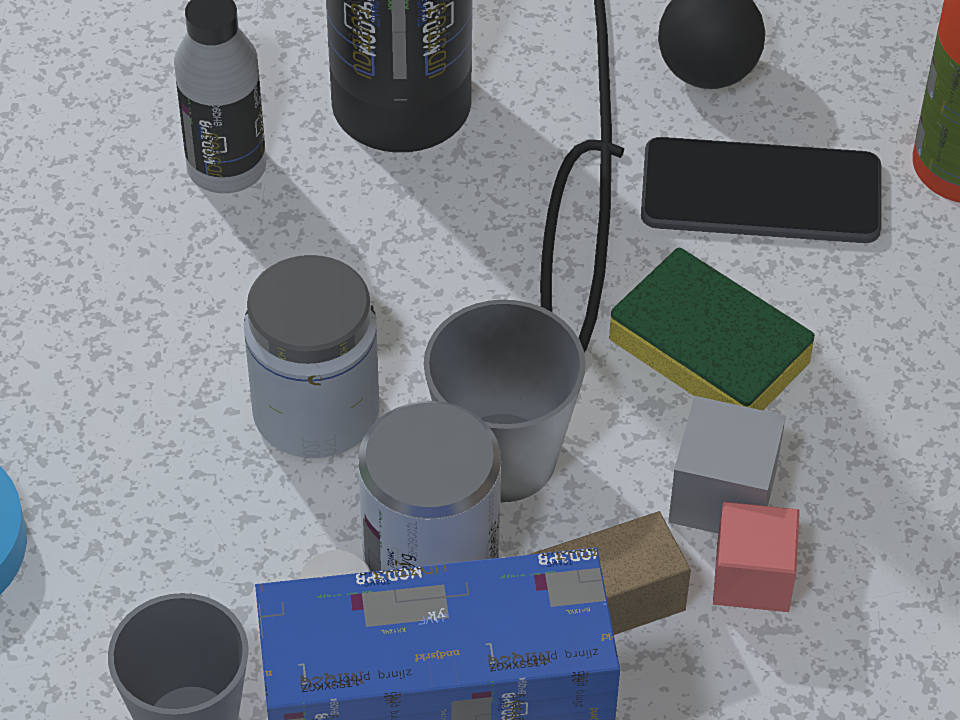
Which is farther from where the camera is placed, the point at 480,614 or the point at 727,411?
the point at 727,411

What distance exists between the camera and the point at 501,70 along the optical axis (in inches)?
66.82

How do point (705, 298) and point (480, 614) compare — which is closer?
point (480, 614)

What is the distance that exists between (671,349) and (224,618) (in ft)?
1.05

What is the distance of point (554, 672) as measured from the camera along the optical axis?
46.78 inches

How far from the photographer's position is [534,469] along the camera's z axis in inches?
57.93

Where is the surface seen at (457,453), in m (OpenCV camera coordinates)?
(-0.012, 0.048, 1.383)

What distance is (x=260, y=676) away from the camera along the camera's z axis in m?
1.43

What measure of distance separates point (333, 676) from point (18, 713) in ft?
0.96

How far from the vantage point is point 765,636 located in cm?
144.6

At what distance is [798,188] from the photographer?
64.12 inches

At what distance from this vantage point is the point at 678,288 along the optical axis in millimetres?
1556

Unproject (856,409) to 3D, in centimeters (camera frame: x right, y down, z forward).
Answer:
(21.6, 2.8, 153.9)

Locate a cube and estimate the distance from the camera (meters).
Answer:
(756, 557), 1.428 meters

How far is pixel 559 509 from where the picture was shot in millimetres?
1495

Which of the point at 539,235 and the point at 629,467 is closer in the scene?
the point at 629,467

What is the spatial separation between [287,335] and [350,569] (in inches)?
5.11

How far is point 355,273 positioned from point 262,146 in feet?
0.64
